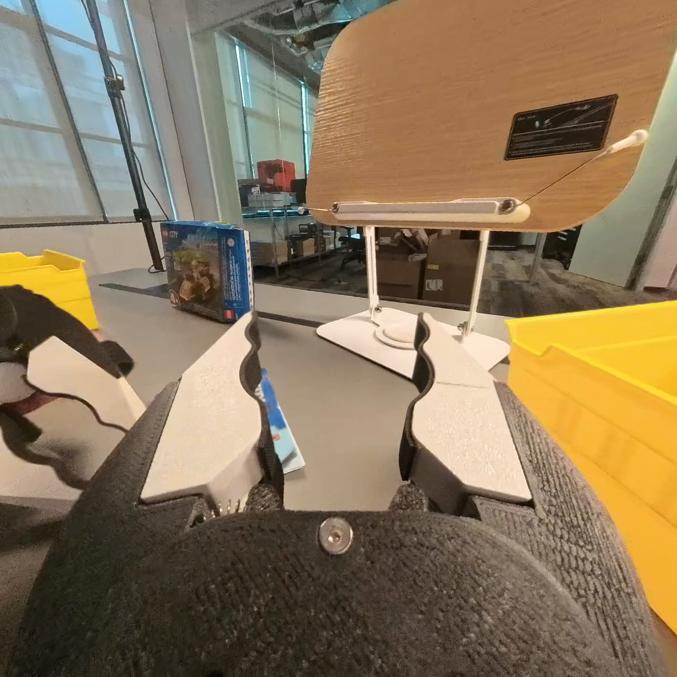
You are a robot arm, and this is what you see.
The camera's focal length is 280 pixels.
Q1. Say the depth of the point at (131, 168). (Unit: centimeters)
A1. About 79.7cm.

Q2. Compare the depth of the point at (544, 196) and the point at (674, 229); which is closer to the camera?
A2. The point at (544, 196).

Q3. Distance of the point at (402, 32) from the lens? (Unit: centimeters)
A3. About 30.9cm.

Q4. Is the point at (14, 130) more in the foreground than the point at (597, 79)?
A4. No.

